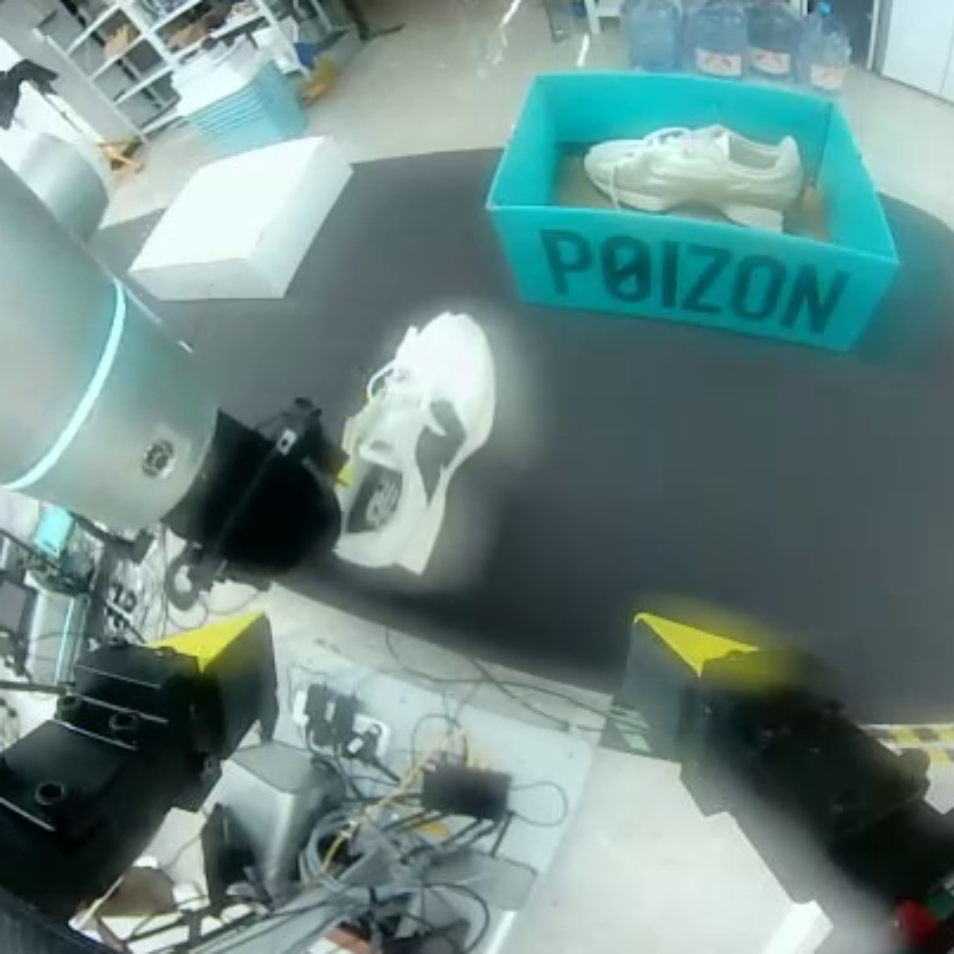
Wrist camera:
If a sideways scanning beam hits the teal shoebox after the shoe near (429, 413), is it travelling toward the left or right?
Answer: right
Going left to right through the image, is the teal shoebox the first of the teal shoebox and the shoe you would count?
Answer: no
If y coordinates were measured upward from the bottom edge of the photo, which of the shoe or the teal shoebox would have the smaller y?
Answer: the shoe
